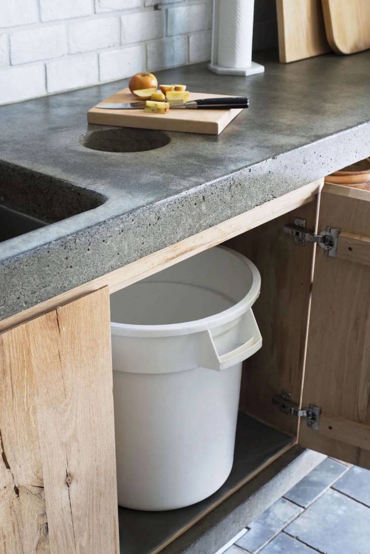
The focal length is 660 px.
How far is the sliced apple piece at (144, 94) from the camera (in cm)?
147.2
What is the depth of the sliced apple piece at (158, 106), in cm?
138.2
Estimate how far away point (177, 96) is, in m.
1.441
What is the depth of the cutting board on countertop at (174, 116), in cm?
136.9
